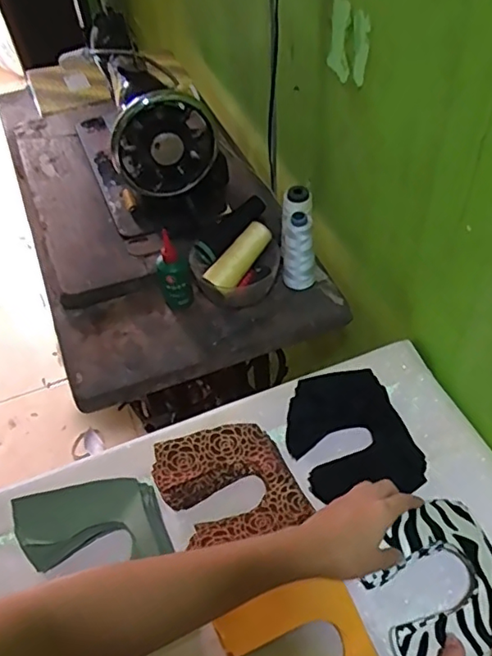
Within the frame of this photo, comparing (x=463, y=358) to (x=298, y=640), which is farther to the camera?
(x=463, y=358)

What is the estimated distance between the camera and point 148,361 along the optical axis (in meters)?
0.74

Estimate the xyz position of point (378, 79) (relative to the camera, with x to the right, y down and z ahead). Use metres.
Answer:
(0.152, -0.282, 0.665)

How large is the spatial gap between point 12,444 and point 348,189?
4.002ft

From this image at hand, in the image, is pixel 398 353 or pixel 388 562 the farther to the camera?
pixel 398 353

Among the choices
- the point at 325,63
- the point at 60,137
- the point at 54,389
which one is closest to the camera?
the point at 325,63

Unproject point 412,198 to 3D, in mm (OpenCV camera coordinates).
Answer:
(194, -149, 664)

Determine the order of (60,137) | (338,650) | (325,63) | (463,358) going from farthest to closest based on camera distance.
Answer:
1. (60,137)
2. (325,63)
3. (463,358)
4. (338,650)

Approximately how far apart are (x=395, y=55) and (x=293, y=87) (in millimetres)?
275

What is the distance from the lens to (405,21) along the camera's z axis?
582 mm

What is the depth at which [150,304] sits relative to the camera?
2.702 ft

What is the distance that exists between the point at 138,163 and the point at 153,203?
8.5cm

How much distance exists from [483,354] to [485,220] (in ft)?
0.47

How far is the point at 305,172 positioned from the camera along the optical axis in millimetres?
934

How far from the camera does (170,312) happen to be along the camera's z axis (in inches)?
31.82

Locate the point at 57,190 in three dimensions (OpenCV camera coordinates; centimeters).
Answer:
(-31.6, -22.8, 99.5)

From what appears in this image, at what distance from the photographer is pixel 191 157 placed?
2.646 ft

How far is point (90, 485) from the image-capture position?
1.902 ft

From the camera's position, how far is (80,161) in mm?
1068

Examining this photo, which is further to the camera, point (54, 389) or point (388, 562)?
point (54, 389)

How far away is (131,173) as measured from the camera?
2.611 feet

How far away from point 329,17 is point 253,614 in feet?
2.26

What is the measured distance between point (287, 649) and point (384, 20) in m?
0.64
